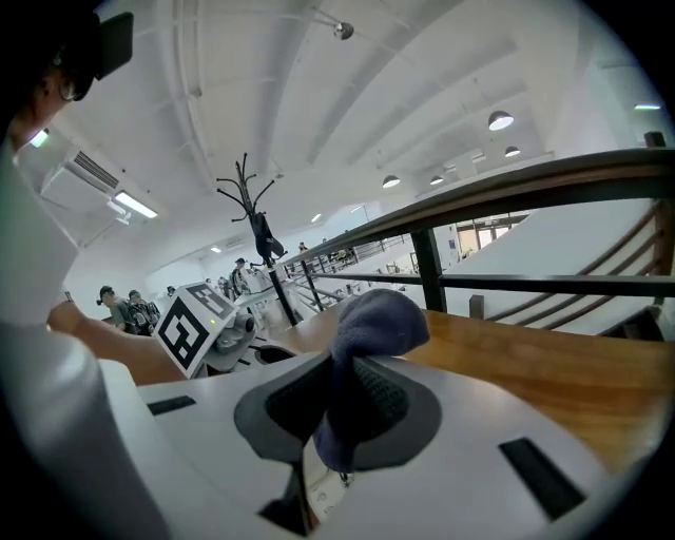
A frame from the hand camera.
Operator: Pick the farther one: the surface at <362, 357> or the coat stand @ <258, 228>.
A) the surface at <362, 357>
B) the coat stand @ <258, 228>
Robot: B) the coat stand @ <258, 228>
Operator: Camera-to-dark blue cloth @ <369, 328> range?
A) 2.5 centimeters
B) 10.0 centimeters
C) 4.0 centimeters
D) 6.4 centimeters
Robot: B) 10.0 centimeters
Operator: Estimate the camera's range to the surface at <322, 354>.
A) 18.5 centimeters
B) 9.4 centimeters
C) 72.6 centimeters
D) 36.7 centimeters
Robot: B) 9.4 centimeters
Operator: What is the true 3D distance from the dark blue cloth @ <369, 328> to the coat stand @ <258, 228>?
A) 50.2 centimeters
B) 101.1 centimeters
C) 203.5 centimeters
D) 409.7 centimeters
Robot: B) 101.1 centimeters
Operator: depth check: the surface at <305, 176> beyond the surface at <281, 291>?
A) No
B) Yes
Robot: B) Yes
